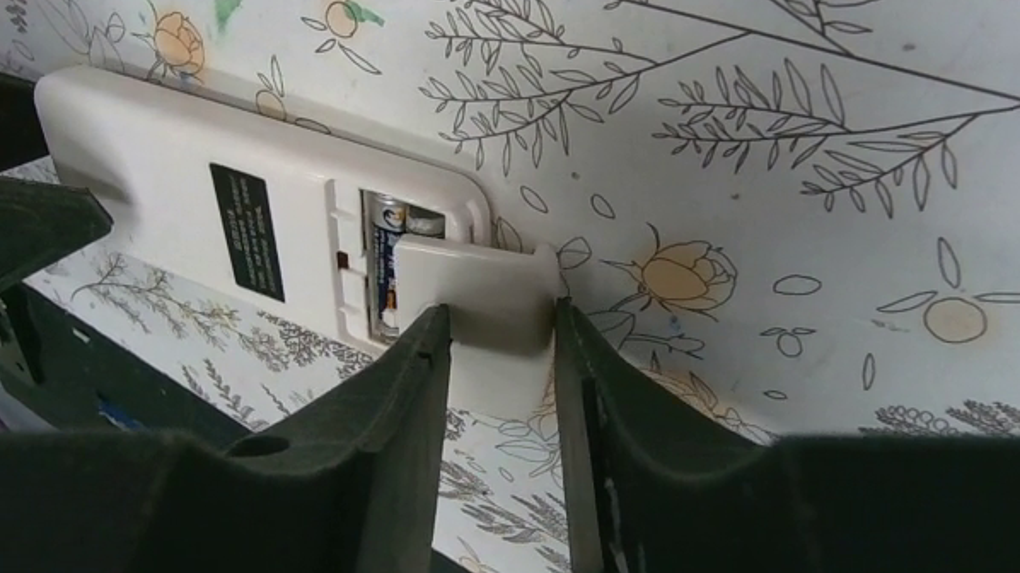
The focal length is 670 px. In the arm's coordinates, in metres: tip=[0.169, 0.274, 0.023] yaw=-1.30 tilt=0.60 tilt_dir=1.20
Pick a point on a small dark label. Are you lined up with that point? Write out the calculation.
Small dark label: at (241, 193)
Where the gripper would land, going straight down: (502, 320)
Gap right in the image ≈ -0.067 m
Gap up in the image ≈ 0.020 m
Image right, in the arm's axes = (cos(yaw), sin(yaw)) = (cos(-1.30), sin(-1.30)) = (0.267, -0.964)
Image up, in the arm's axes = (-sin(yaw), cos(yaw)) = (0.964, 0.267)
Move = gap right * image right + gap up * image up = -0.067 * (0.267, -0.964) + 0.020 * (0.964, 0.267) = (0.001, 0.070) m
Target = tip + move = (0.169, 0.274) + (0.001, 0.070) = (0.170, 0.344) m
Distance to move = sqrt(0.001^2 + 0.070^2) = 0.070 m
Lined up (within 0.02 m)? 0.070 >= 0.02, so no
